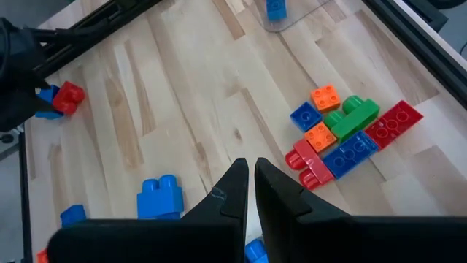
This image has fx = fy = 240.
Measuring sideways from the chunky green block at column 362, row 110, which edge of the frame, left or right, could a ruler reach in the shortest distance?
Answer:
Right
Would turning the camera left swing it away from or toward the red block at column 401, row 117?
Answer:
Away from
